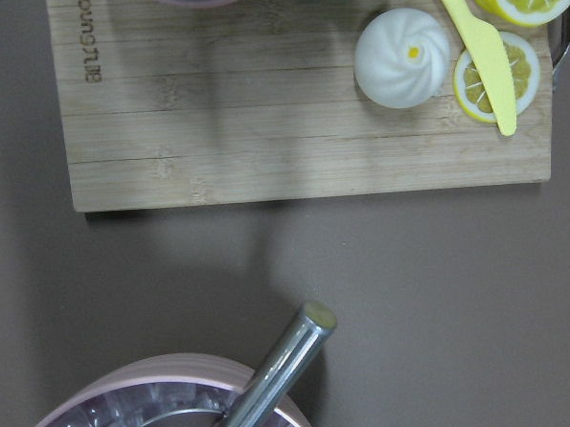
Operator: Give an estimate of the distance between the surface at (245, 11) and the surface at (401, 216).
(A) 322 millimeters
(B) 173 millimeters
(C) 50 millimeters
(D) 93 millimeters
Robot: (B) 173 millimeters
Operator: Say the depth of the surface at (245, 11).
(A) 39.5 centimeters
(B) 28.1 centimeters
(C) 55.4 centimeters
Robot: (B) 28.1 centimeters
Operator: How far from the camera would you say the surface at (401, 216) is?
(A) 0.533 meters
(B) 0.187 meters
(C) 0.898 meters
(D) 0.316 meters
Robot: (D) 0.316 meters
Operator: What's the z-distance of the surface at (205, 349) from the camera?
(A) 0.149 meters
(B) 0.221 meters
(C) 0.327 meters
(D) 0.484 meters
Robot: (C) 0.327 meters
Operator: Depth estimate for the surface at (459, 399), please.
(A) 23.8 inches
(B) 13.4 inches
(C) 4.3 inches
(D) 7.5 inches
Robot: (B) 13.4 inches
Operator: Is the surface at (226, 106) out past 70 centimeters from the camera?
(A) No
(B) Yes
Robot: (A) No
